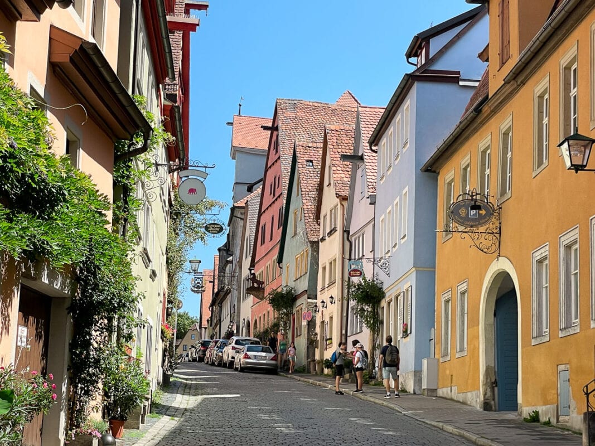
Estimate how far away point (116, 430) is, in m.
14.211
